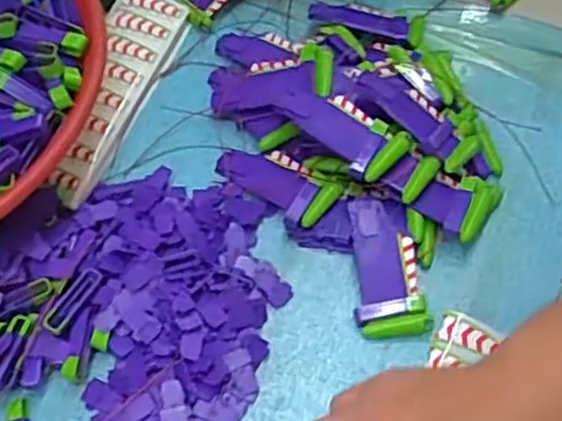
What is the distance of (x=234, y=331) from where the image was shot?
432mm

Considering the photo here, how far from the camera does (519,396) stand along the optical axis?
0.330 metres

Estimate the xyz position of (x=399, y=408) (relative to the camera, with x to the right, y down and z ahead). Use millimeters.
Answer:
(58, 97, 344)

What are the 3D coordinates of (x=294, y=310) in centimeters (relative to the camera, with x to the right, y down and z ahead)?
(0.9, 6.4, 44.9)

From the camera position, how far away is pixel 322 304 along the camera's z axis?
450 millimetres

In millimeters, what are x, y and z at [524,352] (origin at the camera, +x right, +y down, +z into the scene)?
(120, 70, 346)

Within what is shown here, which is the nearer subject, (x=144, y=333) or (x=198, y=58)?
(x=144, y=333)

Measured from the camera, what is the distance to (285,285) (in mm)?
454

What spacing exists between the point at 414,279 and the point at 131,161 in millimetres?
217

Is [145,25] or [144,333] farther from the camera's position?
[145,25]

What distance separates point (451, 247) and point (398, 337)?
75 millimetres

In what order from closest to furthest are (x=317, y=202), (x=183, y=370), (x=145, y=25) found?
(x=183, y=370) → (x=317, y=202) → (x=145, y=25)

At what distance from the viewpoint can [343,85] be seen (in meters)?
0.505

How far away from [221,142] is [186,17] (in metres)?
0.119

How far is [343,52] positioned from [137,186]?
18.4 cm

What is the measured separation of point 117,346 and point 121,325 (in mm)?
13

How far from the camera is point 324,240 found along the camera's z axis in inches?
18.27

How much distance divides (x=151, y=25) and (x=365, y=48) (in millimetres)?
168

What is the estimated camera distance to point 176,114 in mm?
523

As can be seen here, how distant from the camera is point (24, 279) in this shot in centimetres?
42.6

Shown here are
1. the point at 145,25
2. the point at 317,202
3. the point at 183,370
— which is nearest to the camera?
the point at 183,370

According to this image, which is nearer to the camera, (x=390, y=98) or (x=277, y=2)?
(x=390, y=98)

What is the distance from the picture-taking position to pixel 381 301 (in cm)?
43.9
